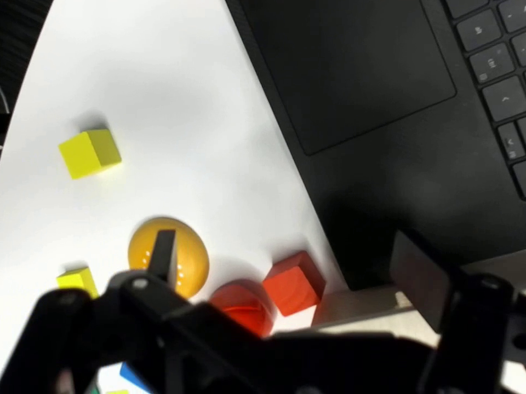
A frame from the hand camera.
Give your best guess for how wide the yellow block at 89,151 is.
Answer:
0.039 m
